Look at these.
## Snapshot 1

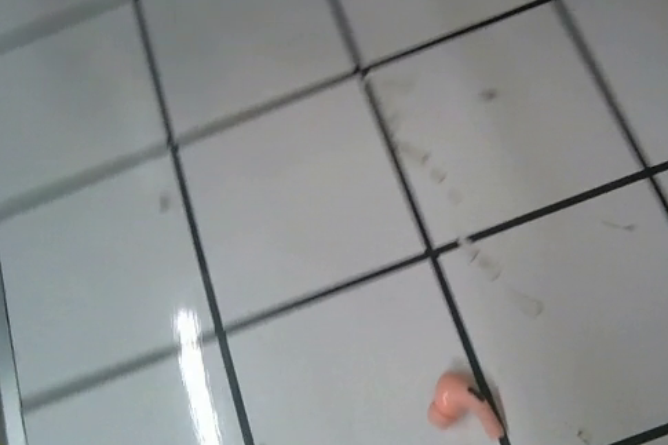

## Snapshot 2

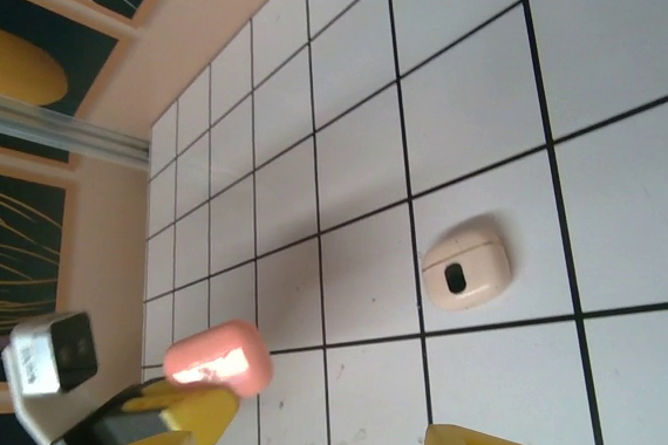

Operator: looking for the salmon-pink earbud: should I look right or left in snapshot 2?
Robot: left
